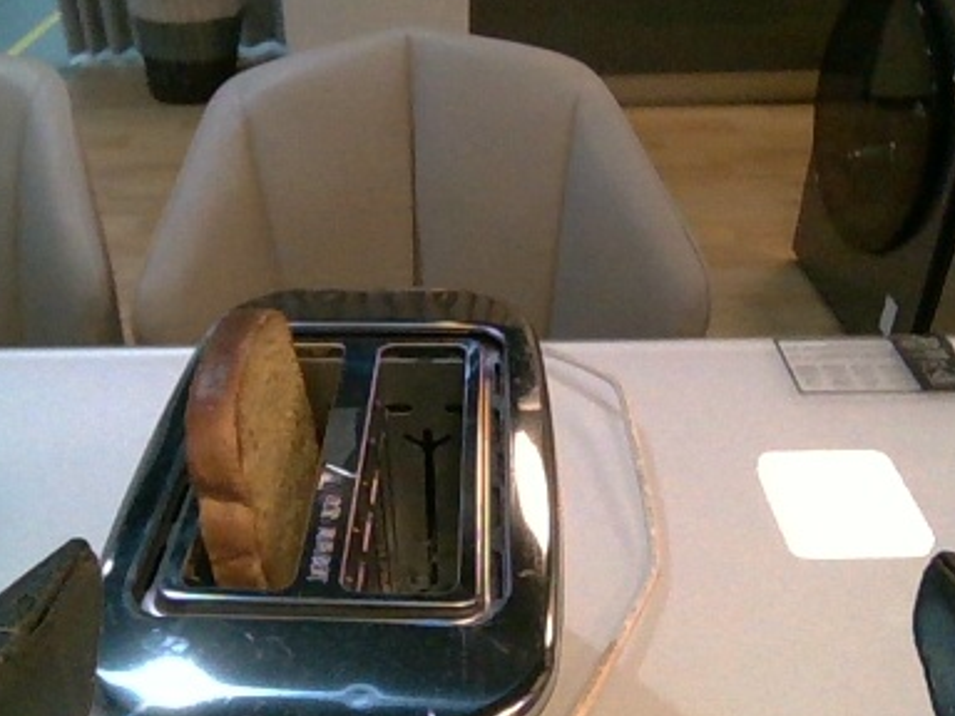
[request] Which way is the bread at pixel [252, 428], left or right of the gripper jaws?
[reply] Left.
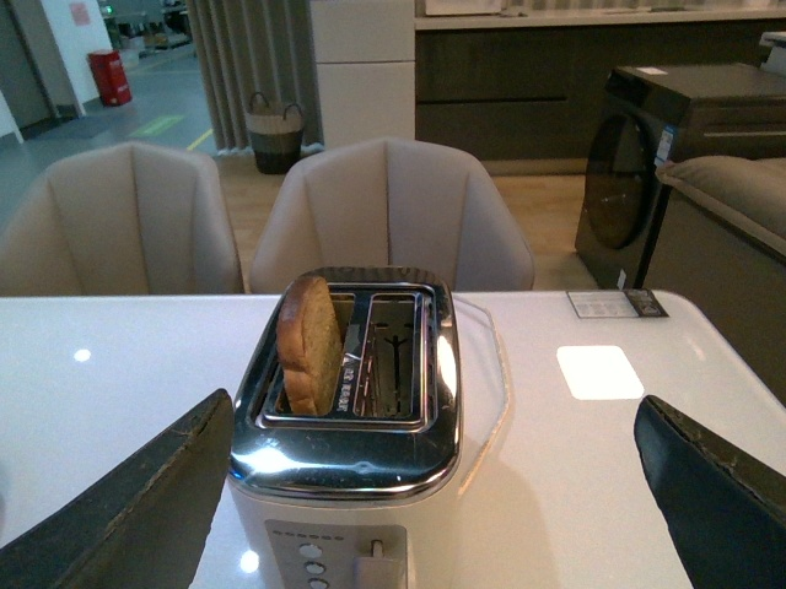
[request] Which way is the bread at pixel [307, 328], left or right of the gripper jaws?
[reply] Left.
